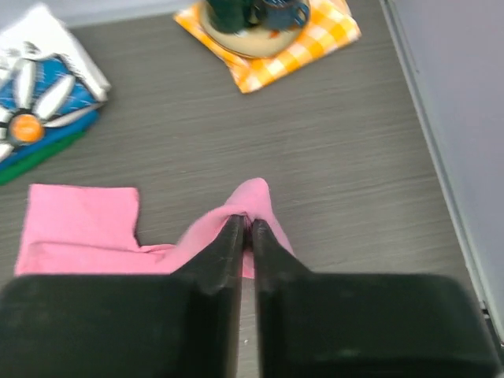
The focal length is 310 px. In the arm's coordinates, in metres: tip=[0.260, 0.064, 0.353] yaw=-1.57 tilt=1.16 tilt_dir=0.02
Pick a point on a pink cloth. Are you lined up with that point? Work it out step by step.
Pink cloth: at (79, 228)
Where the gripper would land if lowered straight down: (261, 262)
Offset right in the image ≈ -0.289 m
Offset up in the image ≈ 0.050 m
Image right, in the arm's axes = (cos(yaw), sin(yaw)) = (cos(-1.57), sin(-1.57)) = (0.001, -1.000)
Image up, in the arm's axes = (-sin(yaw), cos(yaw)) = (1.000, 0.001)
Move = offset right × image right + offset up × image up = -0.289 × (0.001, -1.000) + 0.050 × (1.000, 0.001) = (0.050, 0.289) m
New position = tip + move = (0.260, 0.064) + (0.050, 0.289) = (0.310, 0.353) m
Length of the move = √(0.050² + 0.289²) = 0.293 m
Lined up (within 0.02 m)? 0.293 ≥ 0.02, so no
